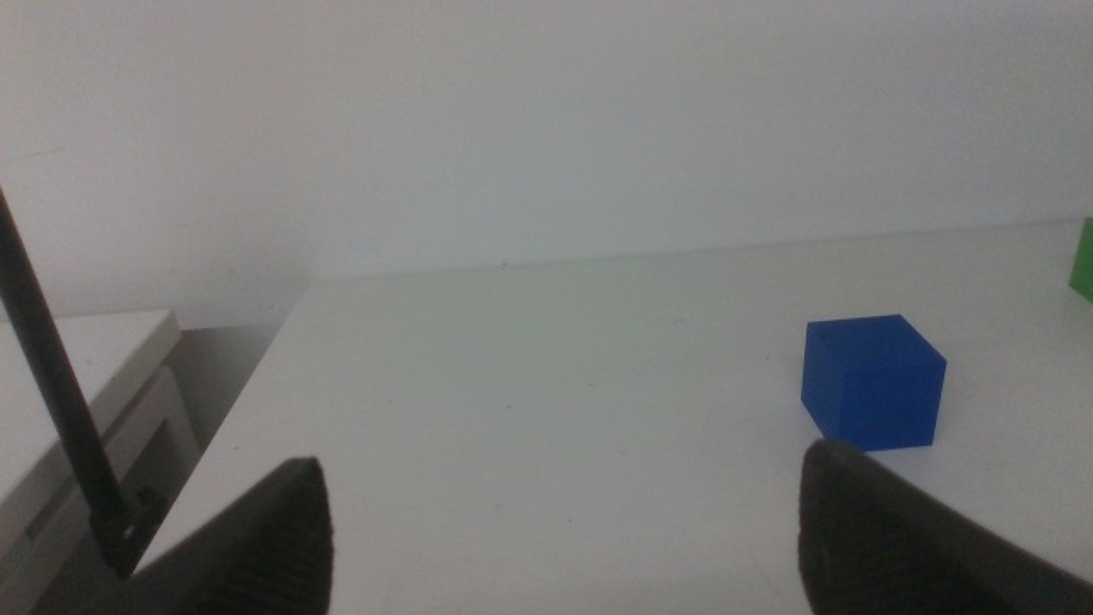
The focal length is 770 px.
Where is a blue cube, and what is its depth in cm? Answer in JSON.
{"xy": [875, 366], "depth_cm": 37.2}
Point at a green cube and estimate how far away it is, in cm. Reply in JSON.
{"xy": [1083, 258], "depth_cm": 53.0}
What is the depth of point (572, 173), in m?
0.628
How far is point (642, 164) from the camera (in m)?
0.624
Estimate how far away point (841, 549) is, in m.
0.105
